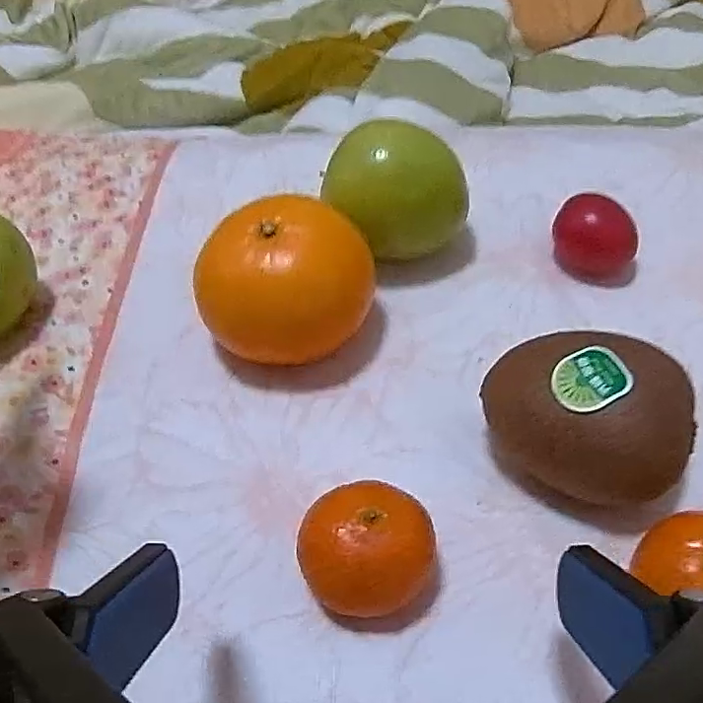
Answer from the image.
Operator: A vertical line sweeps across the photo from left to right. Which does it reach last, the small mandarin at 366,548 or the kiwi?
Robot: the kiwi
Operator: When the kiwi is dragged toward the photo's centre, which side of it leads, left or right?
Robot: left
